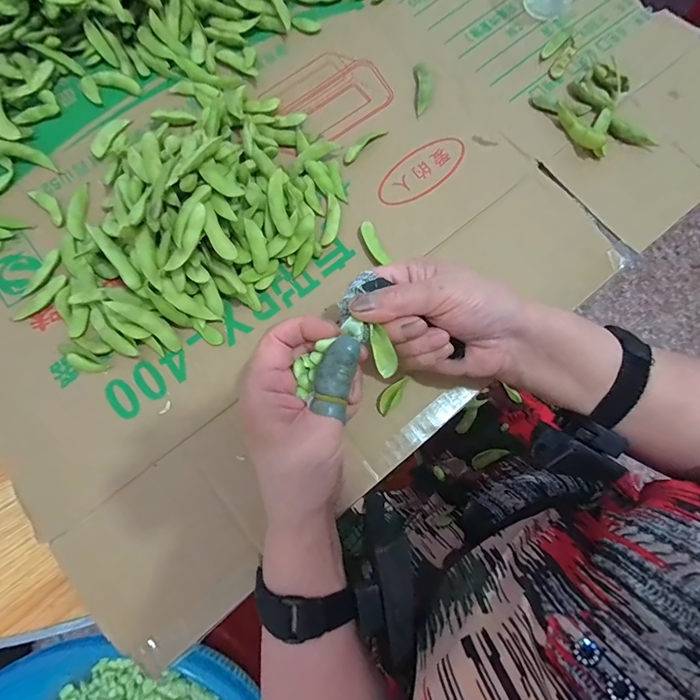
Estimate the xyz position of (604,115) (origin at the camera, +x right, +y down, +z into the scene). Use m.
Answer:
(0.230, -0.212, 0.359)

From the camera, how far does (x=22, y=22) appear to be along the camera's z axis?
0.35 metres

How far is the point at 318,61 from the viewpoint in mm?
393

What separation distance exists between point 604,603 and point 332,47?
498 millimetres

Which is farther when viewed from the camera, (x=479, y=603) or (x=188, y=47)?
(x=188, y=47)

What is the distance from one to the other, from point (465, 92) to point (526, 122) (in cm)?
6.6

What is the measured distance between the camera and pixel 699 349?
3.465 feet

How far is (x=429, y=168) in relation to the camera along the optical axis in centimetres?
36.3

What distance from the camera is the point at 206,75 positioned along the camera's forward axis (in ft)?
1.22

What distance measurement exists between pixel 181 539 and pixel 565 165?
0.45 m

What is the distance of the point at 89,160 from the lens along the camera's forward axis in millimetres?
357

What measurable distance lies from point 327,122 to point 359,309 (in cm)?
23.1

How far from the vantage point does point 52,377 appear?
1.016ft

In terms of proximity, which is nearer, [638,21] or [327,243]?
[327,243]

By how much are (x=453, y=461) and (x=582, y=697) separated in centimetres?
34.4

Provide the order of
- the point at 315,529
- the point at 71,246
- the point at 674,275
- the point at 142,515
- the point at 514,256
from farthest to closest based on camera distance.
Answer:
the point at 674,275
the point at 514,256
the point at 71,246
the point at 142,515
the point at 315,529

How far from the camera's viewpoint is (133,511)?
285 mm

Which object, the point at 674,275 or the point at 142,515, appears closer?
the point at 142,515

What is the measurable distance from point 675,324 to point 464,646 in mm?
1180

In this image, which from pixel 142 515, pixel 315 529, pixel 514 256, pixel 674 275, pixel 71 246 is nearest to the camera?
pixel 315 529

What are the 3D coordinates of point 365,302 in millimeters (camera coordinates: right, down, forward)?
(10, -29, 243)

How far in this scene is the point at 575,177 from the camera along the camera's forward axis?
36.0 cm

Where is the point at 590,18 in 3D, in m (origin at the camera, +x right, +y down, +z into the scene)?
(0.236, -0.325, 0.389)
